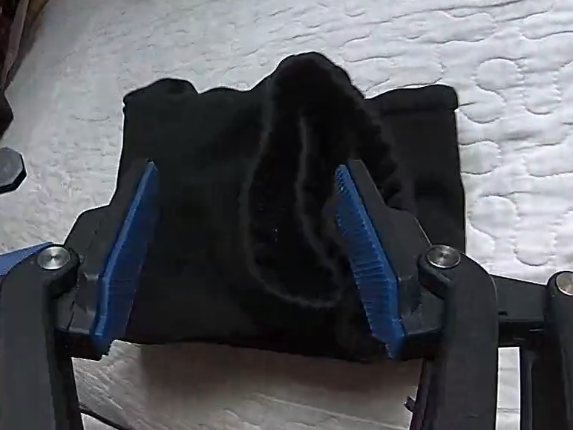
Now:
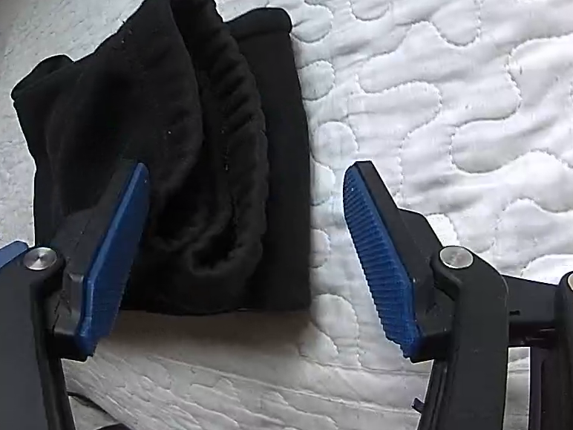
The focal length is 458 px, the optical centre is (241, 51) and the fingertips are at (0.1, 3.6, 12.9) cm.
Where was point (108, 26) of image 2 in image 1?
[238, 58]
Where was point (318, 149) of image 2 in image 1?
[478, 218]
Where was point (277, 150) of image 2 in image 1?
[430, 214]
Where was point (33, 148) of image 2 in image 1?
[124, 165]
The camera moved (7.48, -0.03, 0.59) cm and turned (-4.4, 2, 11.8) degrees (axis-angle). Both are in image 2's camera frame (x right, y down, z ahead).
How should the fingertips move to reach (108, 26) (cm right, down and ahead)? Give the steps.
Match in image 1: (238, 58)
Lens distortion: small
Without the rotation = (238, 58) rotated by (4.4, -2, -11.8) degrees = (220, 25)
Parallax in x = 220 - 108 = 112 px
Pixels from centre = 220 - 241 = -21 px
Depth = (focal length * move right - pixels from centre * move ahead) / parallax = (458 * 7.48 - (-21) * 0.59) / 112 = (3425.84 - (-12.39)) / 112 = 3438.23 / 112 = 30.7 cm
Right of the camera: about -9.2 cm
Down from the camera: about -1.7 cm
Offset = (right, down, depth) - fingertips = (-9.2, -1.7, 30.7) - (0.1, 3.6, 12.9) = (-9.3, -5.3, 17.8) cm
Would closing now pinch that exact spot? no
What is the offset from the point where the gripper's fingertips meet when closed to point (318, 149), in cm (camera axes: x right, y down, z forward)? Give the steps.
Match in image 1: (478, 218)
Lens distortion: too large to triangulate
Depth by eye: about 16.1 cm
Right of the camera: about 2.8 cm
Down from the camera: about 3.6 cm
Offset = (right, down, depth) - fingertips = (2.8, 3.6, 16.1) - (0.1, 3.6, 12.9) = (2.7, 0.0, 3.2) cm
Would closing now pinch that exact spot? no
